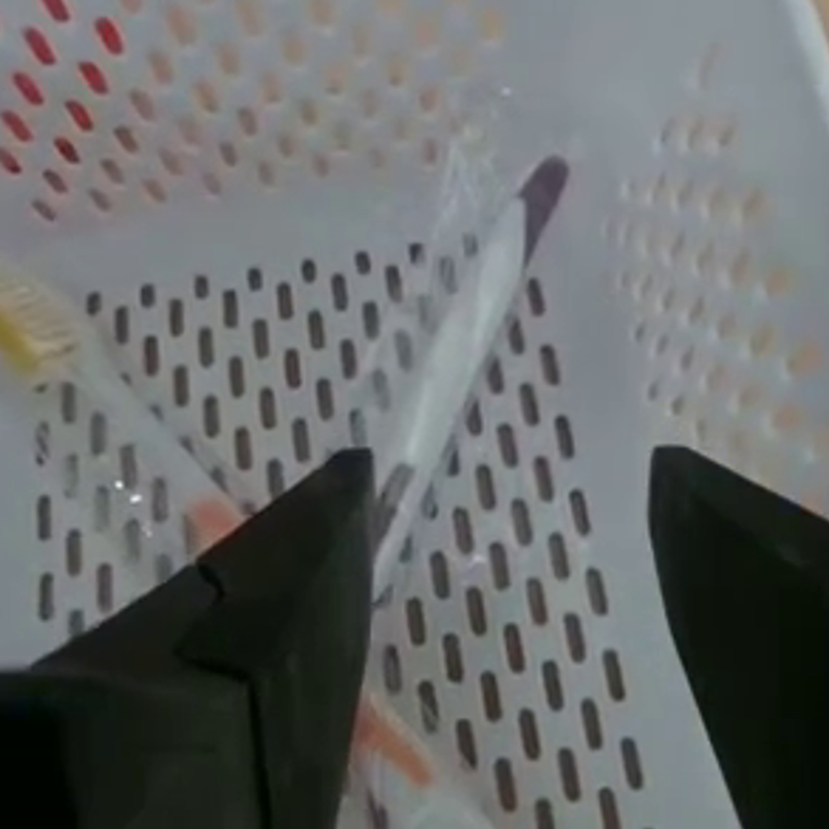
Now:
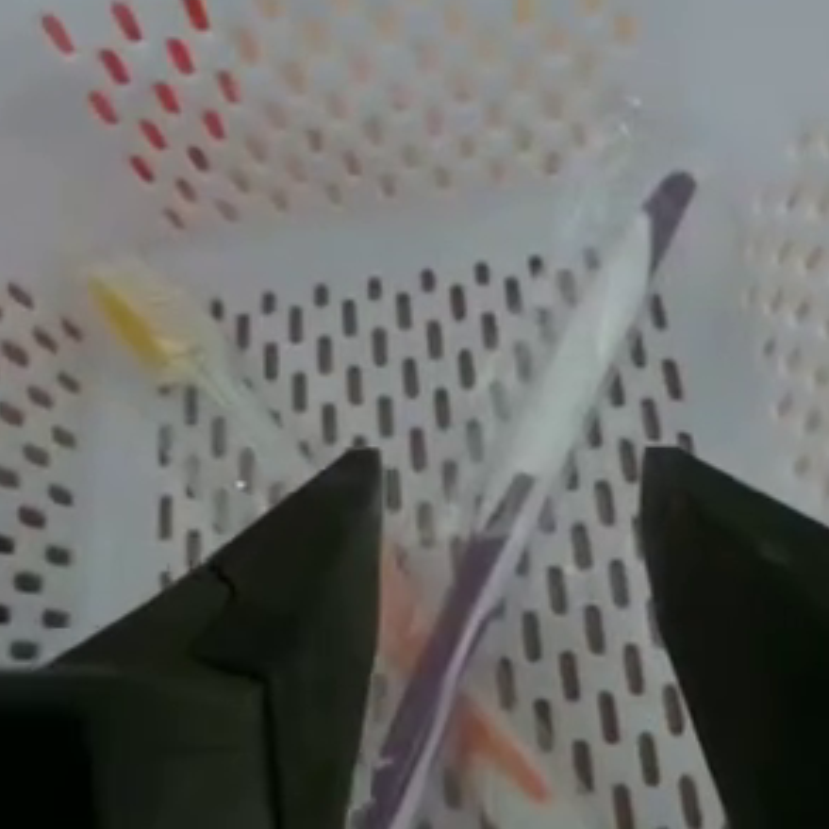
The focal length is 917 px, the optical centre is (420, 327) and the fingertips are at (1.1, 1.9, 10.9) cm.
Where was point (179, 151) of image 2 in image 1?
[45, 142]
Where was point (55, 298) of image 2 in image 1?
out of view
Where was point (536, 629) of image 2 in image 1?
[420, 614]
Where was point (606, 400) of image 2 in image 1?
[485, 385]
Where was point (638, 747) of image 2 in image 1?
[519, 724]
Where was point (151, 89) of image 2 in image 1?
[10, 79]
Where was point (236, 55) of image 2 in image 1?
[99, 45]
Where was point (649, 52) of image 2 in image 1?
[514, 46]
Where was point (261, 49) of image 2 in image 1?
[125, 39]
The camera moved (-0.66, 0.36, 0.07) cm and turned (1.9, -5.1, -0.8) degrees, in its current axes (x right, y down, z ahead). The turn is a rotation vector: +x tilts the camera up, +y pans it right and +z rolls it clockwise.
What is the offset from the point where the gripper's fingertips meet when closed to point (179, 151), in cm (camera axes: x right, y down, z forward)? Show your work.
In image 1: (45, 142)
Lens distortion: small
With the camera's turn undone = (45, 142) rotated by (-1.9, 5.1, 0.8) degrees = (141, 174)
Parallax in x = 141 − 179 = -38 px
Pixels from centre = 141 − 420 = -279 px
Depth = (focal length × move right − pixels from centre × move ahead) ÷ parallax = (917 × (-0.66) − (-279) × 0.07) ÷ (-38) = (-605.22 − (-19.53)) ÷ (-38) = -585.69 ÷ (-38) = 15.4 cm
Right of the camera = (x − centre x) × depth ÷ focal length = (179 − 420) × 15.4 ÷ 917 = -4.0 cm
Down from the camera = (y − centre y) × depth ÷ focal length = (151 − 327) × 15.4 ÷ 917 = -3.0 cm
From the fingertips = (right, down, depth) − fingertips = (-4.0, -3.0, 15.4) − (1.1, 1.9, 10.9) = (-5.1, -4.9, 4.5) cm
If I closed now, would that point be between the fingertips? no
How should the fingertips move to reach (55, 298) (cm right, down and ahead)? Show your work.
In image 1: out of view, so can't triangulate
Depth ≈ 16.6 cm
Right of the camera = (x − centre x) × depth ÷ focal length = (55 − 420) × 16.6 ÷ 917 = -6.6 cm
Down from the camera = (y − centre y) × depth ÷ focal length = (298 − 327) × 16.6 ÷ 917 = -0.5 cm
From the fingertips = (right, down, depth) − fingertips = (-6.6, -0.5, 16.6) − (1.1, 1.9, 10.9) = (-7.7, -2.4, 5.7) cm
If I closed now, would that point be between the fingertips? no
